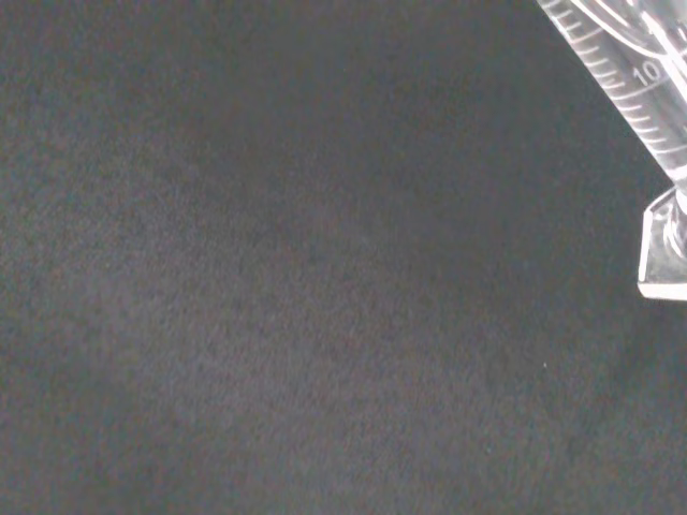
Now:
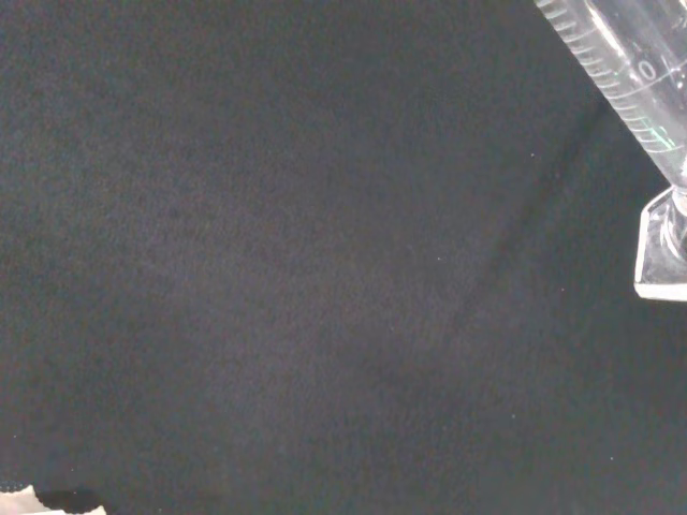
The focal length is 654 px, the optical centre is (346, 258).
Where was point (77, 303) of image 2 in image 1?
[132, 402]
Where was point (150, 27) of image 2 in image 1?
[221, 109]
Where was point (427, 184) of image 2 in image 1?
[527, 274]
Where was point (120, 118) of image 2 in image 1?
[187, 203]
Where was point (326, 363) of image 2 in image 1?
[408, 490]
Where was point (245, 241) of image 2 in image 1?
[313, 338]
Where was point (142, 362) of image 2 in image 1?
[197, 475]
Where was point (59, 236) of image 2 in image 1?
[119, 328]
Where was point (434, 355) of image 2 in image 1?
[544, 490]
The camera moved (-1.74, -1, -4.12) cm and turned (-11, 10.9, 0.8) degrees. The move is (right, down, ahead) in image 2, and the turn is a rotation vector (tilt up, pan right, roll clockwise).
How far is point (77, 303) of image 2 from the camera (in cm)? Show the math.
Match in image 1: (132, 402)
Lens distortion: small
Without the rotation = (132, 402) rotated by (11, -10.9, -0.8) degrees = (-8, 284)
Parallax in x = -8 - 77 = -85 px
Pixels from centre = -8 - 346 = -354 px
Depth = (focal length * move right - pixels from centre * move ahead) / parallax = (654 * (-1.74) - (-354) * (-4.12)) / (-85) = (-1137.96 - 1458.48) / (-85) = -2596.44 / (-85) = 30.5 cm
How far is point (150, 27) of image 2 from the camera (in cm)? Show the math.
Match in image 1: (221, 109)
Lens distortion: small
Without the rotation = (221, 109) rotated by (11, -10.9, -0.8) degrees = (68, -42)
Parallax in x = 68 - 150 = -82 px
Pixels from centre = 68 - 346 = -278 px
Depth = (focal length * move right - pixels from centre * move ahead) / parallax = (654 * (-1.74) - (-278) * (-4.12)) / (-82) = (-1137.96 - 1145.36) / (-82) = -2283.32 / (-82) = 27.8 cm
